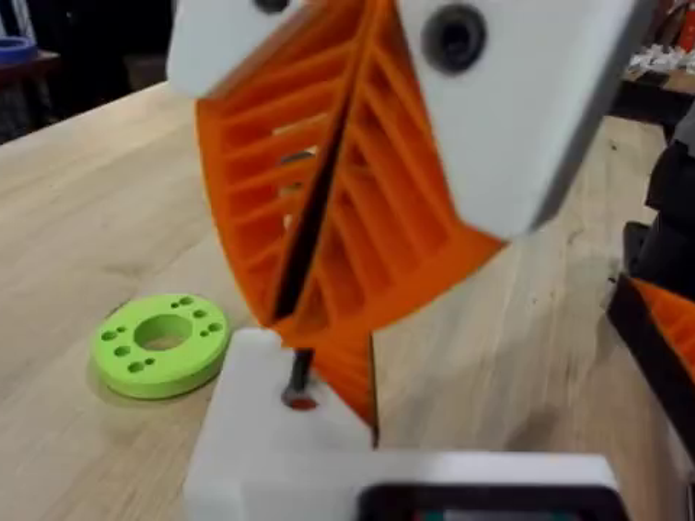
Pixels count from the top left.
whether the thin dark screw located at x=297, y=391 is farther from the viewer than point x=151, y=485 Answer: no
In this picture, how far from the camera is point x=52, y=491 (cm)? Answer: approximately 29.2 cm
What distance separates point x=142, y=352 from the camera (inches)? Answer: approximately 13.8 in
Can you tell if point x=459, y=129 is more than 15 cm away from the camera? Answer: no
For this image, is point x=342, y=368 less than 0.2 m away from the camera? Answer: yes
